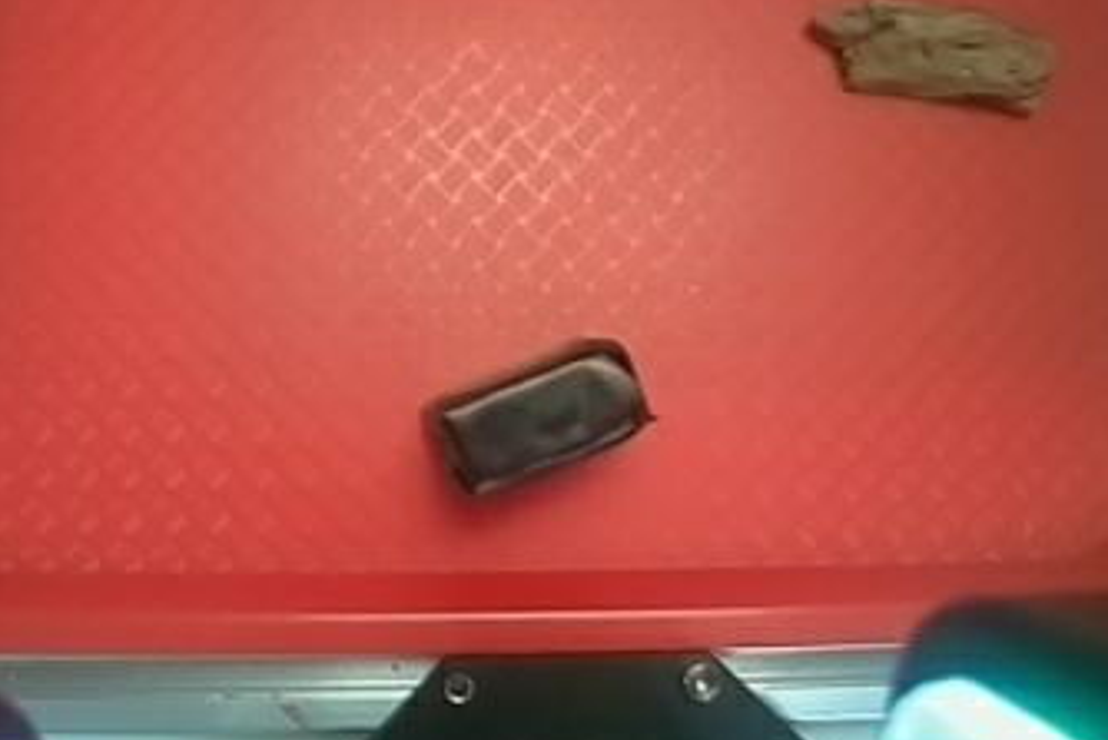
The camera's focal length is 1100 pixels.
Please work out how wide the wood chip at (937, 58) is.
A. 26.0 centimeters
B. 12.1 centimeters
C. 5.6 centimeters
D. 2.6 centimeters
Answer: D
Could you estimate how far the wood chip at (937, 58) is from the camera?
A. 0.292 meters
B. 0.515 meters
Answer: A
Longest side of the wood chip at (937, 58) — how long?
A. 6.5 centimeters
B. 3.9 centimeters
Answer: A
